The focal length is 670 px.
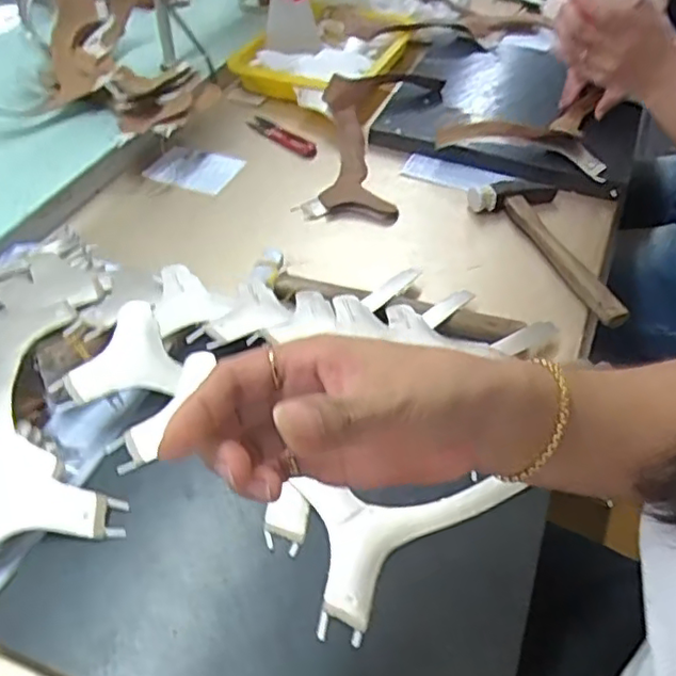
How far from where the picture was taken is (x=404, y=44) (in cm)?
93.6

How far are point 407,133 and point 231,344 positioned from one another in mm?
408

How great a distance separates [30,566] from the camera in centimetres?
42.4

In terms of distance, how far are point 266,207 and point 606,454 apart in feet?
1.74

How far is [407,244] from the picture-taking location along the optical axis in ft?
2.22

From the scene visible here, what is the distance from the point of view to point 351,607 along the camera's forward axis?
0.40m

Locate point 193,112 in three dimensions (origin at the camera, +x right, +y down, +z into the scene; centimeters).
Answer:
(-16.5, -25.7, 75.9)

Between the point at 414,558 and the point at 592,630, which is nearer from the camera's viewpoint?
the point at 414,558

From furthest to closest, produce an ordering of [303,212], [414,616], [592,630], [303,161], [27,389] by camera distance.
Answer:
1. [303,161]
2. [303,212]
3. [27,389]
4. [592,630]
5. [414,616]

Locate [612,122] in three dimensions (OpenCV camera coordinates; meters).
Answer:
(0.322, -0.253, 0.781)

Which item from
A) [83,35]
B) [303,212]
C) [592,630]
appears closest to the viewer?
[592,630]

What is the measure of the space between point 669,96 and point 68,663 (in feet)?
2.26

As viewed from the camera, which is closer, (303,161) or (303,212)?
(303,212)

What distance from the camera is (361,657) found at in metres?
0.38

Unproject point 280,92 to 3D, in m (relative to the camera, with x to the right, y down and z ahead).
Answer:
(-0.075, -0.323, 0.875)

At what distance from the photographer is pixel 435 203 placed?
0.72 metres

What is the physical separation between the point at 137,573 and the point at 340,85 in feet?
1.96

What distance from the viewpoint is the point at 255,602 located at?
1.335 feet

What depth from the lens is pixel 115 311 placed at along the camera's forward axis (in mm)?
532

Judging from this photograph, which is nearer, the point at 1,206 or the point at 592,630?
the point at 592,630

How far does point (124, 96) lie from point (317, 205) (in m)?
0.26

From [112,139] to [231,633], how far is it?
0.54 m

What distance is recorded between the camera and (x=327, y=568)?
16.30 inches
